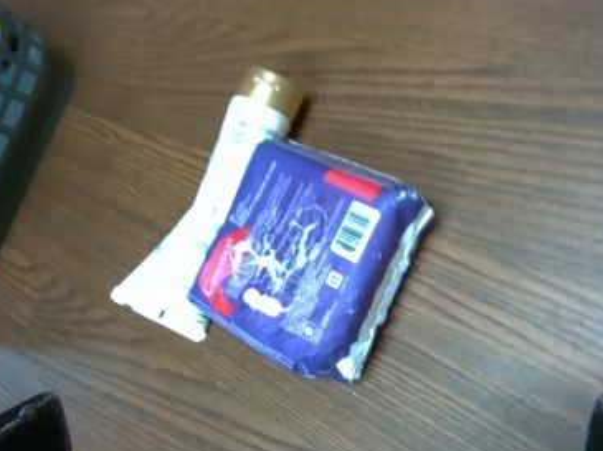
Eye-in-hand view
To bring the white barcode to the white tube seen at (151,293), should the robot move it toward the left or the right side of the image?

left

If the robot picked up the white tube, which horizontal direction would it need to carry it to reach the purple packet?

right

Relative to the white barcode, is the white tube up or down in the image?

down

